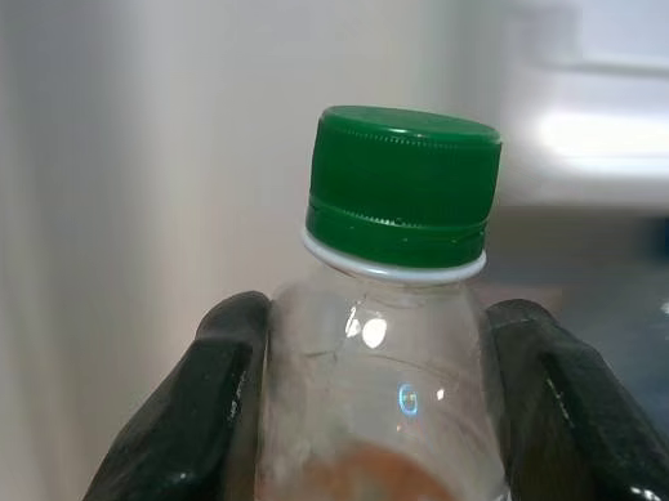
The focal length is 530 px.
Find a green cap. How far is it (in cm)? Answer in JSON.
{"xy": [402, 187], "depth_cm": 6.8}
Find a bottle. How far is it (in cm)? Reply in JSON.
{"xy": [379, 481], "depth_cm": 8.6}
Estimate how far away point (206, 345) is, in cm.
7.5
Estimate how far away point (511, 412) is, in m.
0.083
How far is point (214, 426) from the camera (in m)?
0.062
